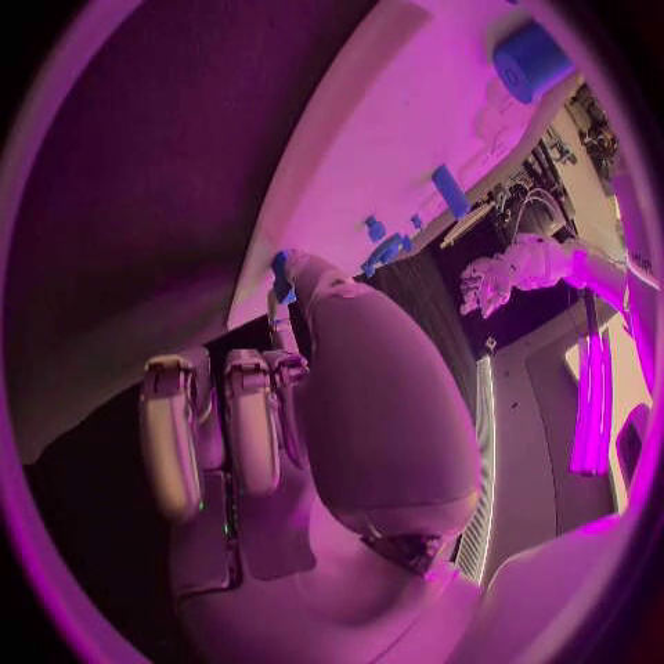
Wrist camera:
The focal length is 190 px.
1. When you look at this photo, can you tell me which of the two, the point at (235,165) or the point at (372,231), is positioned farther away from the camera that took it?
the point at (372,231)
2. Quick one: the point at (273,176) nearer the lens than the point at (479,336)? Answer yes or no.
yes
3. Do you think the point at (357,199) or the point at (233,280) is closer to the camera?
the point at (357,199)
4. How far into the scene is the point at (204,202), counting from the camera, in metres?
approximately 0.065 meters
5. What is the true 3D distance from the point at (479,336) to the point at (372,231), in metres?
approximately 3.142 meters
